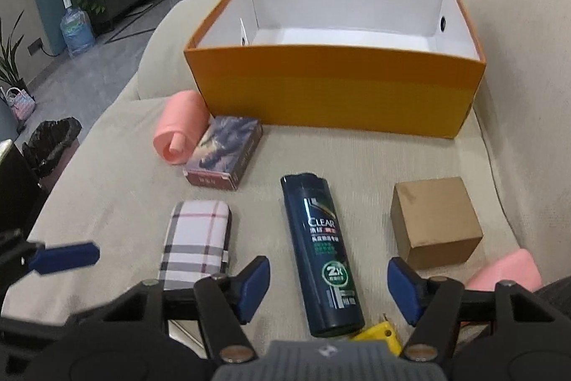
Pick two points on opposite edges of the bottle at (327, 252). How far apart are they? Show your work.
Real size ~ 3.9 cm
Endpoints: (296, 259), (345, 249)
Size in the image = sqrt((345 - 296)**2 + (259 - 249)**2) = 50 px
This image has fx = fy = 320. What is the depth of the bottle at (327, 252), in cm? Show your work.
Depth = focal length * real size / size in the image = 320 * 3.9 / 50 = 25.0 cm
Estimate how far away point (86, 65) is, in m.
1.674
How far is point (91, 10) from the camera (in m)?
1.860
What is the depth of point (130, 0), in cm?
224.8
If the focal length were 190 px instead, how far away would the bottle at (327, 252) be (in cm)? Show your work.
Depth = focal length * real size / size in the image = 190 * 3.9 / 50 = 14.8 cm
